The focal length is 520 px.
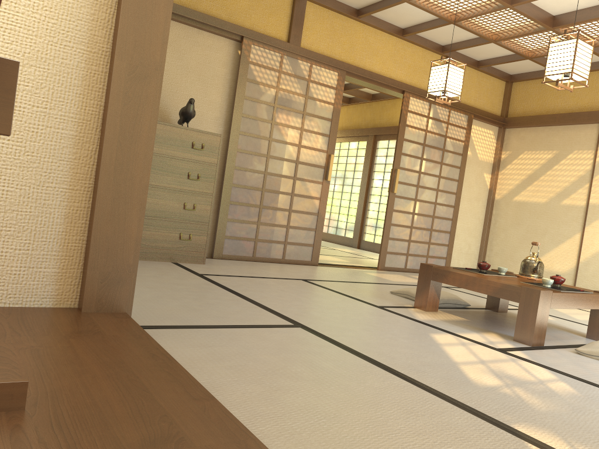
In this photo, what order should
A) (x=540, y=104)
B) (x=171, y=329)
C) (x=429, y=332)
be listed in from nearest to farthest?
(x=171, y=329) → (x=429, y=332) → (x=540, y=104)

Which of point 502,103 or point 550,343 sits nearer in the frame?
point 550,343

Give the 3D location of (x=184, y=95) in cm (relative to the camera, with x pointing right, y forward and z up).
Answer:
(-112, 506, 126)

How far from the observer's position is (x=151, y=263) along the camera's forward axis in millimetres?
4336

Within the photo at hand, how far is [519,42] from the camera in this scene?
242 inches

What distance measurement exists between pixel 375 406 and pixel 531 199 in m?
6.25

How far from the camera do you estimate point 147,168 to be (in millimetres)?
2043

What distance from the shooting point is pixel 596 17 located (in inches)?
201

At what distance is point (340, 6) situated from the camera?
19.2 ft

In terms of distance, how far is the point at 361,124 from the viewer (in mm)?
10444

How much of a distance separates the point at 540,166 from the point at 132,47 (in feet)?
21.4

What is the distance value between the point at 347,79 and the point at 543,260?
3.59 meters

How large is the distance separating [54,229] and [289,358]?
1.07 metres

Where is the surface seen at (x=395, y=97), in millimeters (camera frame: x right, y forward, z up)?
(1767, 9582, 2350)

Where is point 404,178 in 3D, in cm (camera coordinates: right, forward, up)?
(134, 661, 59)

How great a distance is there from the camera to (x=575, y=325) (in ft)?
13.9

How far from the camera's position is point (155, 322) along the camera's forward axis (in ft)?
8.12

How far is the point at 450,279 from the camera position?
3.74 m

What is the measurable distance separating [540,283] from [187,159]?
2.99m

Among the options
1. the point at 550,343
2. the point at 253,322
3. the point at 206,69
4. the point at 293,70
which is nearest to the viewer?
the point at 253,322

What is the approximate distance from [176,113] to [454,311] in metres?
3.13

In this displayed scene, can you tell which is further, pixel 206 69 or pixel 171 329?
pixel 206 69

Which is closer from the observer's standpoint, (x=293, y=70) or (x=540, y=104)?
(x=293, y=70)
